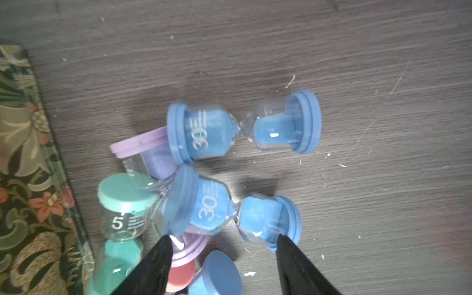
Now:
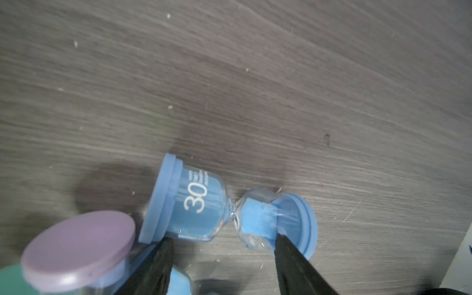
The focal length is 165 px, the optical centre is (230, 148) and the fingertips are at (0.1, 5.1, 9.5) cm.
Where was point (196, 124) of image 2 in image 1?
[195, 43]
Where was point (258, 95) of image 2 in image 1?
out of view
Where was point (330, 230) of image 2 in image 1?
[374, 108]
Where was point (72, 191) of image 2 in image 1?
[133, 125]
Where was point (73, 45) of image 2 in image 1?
[101, 21]
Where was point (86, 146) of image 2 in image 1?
[130, 89]
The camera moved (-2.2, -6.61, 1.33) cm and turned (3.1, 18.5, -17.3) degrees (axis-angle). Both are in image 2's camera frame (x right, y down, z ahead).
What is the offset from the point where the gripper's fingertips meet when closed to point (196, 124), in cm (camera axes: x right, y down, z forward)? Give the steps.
Same point in image 1: (195, 43)
Lens distortion: small
Without the rotation = (195, 43) rotated by (-3.1, -18.5, 17.3) degrees = (172, 32)
Parallax in y = 32 - 124 = -92 px
Pixels from centre = 32 - 148 = -116 px
Depth = (focal length * move down - pixels from centre * move ahead) / parallax = (165 * (-6.61) - (-116) * 1.33) / (-92) = (-1090.65 - (-154.28)) / (-92) = -936.37 / (-92) = 10.2 cm
Right of the camera = (x - centre x) * depth / focal length = (196 - 230) * 10.2 / 165 = -2.1 cm
Down from the camera = (y - centre y) * depth / focal length = (124 - 148) * 10.2 / 165 = -1.5 cm
Offset = (right, down, depth) - fingertips = (-2.1, -1.5, 10.2) - (0.1, 5.1, 9.5) = (-2.2, -6.6, 0.7) cm
Would closing now pinch that exact spot? no
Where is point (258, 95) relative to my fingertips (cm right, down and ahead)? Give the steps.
Same point in image 1: out of view, so can't triangulate
Estimated depth ~ 11.5 cm
Right of the camera ~ 2.0 cm
Down from the camera ~ -3.4 cm
Offset = (right, down, depth) - fingertips = (2.0, -3.4, 11.5) - (0.1, 5.1, 9.5) = (1.9, -8.5, 2.0) cm
Would closing now pinch that exact spot? no
